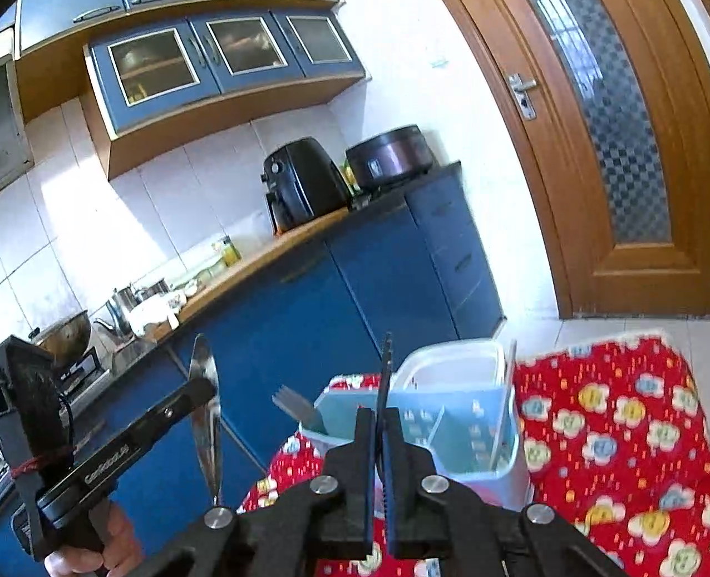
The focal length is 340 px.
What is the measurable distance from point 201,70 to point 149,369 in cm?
91.1

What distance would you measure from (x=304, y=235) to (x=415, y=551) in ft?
2.655

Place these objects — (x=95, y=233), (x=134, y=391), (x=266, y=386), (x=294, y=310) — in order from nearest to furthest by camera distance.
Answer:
(x=134, y=391)
(x=266, y=386)
(x=294, y=310)
(x=95, y=233)

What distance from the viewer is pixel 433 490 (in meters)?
0.070

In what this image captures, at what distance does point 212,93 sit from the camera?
88.7cm

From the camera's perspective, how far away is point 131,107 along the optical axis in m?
0.723

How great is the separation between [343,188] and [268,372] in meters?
0.689

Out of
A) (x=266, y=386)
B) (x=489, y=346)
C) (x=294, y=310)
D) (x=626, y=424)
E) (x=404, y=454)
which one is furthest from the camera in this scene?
(x=294, y=310)

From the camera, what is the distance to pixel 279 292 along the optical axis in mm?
788

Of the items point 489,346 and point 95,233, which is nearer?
point 489,346

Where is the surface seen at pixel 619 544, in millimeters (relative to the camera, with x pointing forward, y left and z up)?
(146, -207, -192)

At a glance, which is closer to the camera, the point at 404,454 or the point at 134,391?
the point at 404,454

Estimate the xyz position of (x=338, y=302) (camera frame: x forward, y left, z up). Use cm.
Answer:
(90.2, 4.5, -3.7)

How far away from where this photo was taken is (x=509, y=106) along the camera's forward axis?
105.6 cm

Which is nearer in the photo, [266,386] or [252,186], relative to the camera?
[266,386]

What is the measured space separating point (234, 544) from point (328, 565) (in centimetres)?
31.2

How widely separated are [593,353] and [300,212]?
3.069 ft

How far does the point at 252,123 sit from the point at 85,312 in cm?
102.2

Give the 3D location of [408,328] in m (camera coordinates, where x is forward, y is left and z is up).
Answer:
(1.080, -0.170, -0.128)

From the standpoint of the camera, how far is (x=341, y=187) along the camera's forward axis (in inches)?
45.19

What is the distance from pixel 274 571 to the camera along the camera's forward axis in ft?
0.152

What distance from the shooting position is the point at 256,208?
4.281ft

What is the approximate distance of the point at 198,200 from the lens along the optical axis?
45.41 inches
